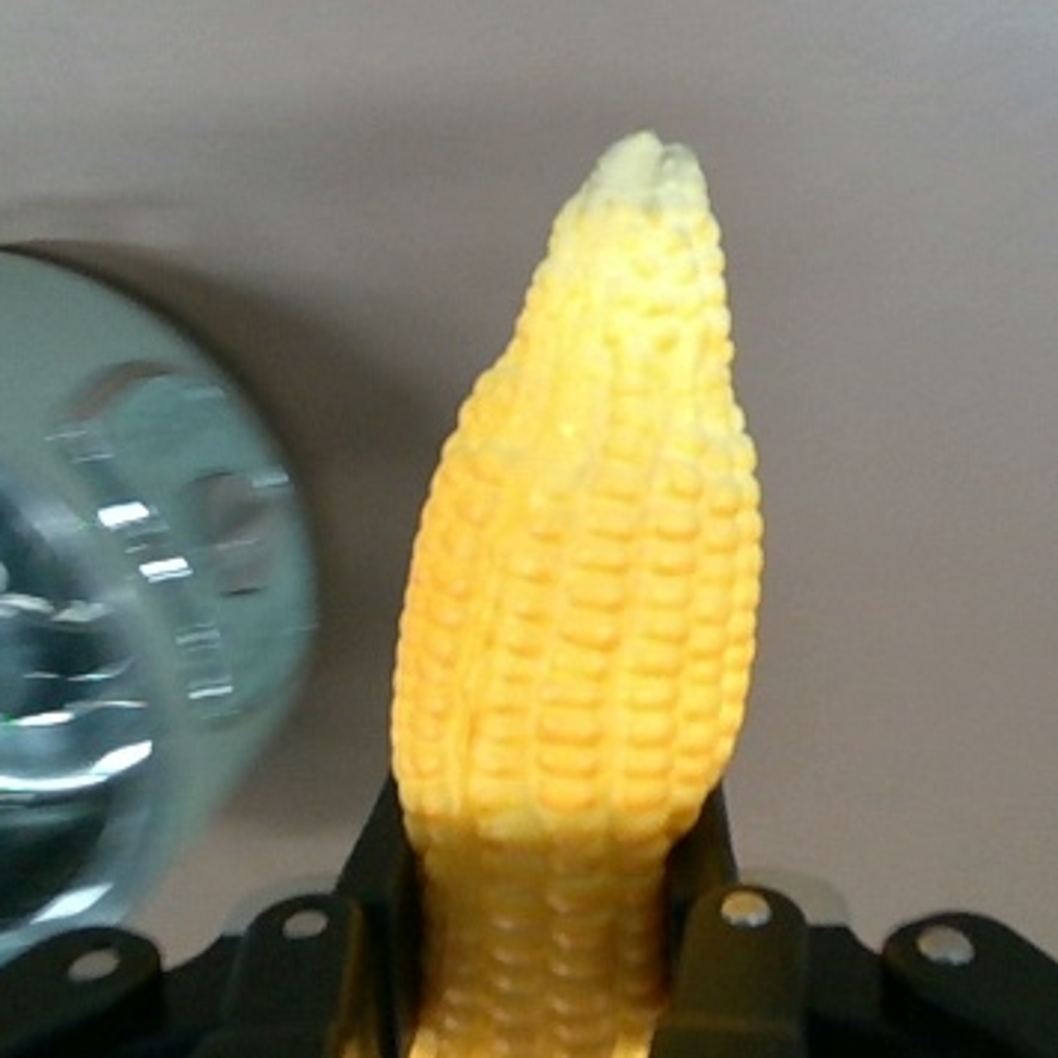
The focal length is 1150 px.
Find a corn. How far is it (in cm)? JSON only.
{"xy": [586, 554], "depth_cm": 13.0}
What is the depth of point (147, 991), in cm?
10.8
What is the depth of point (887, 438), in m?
0.426
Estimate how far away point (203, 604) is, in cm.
35.3
